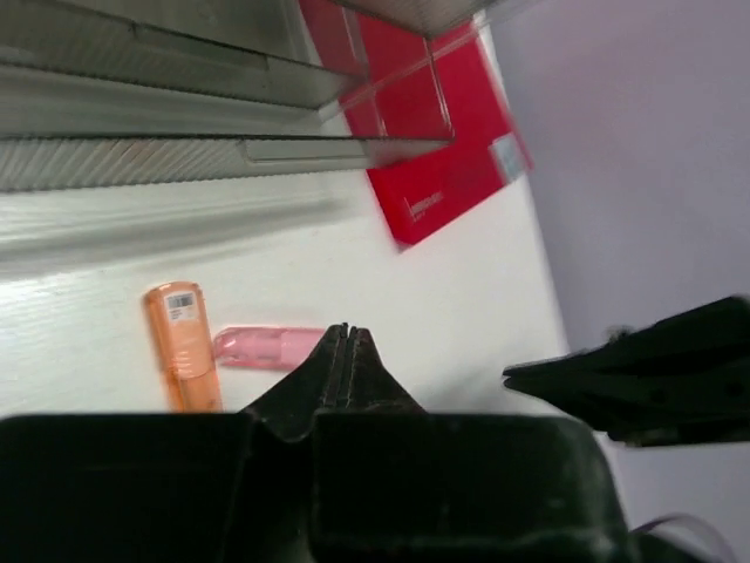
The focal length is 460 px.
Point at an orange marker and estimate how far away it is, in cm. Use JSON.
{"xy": [176, 305], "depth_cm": 22.8}
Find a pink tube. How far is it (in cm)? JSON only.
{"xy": [279, 348], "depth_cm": 27.2}
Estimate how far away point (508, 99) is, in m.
0.653
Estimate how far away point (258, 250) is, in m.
0.284
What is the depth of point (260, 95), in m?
0.292
